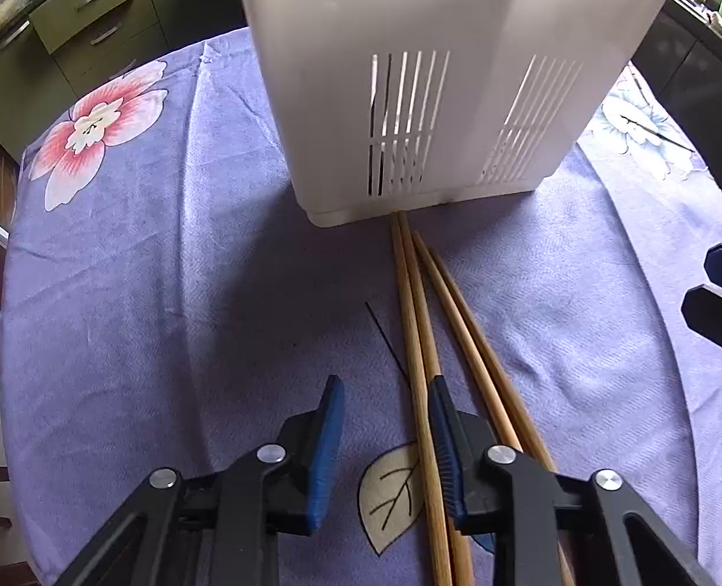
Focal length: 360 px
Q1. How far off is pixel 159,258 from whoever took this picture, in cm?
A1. 17.3 cm, roughly.

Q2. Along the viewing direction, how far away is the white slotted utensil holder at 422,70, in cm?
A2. Somewhere near 9.3 cm.

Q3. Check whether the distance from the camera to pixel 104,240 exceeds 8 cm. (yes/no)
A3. yes

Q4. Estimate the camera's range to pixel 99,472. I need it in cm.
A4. I'd say 13.2 cm.

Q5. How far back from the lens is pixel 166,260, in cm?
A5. The depth is 17.2 cm.

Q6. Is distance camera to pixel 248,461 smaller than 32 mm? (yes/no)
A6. no

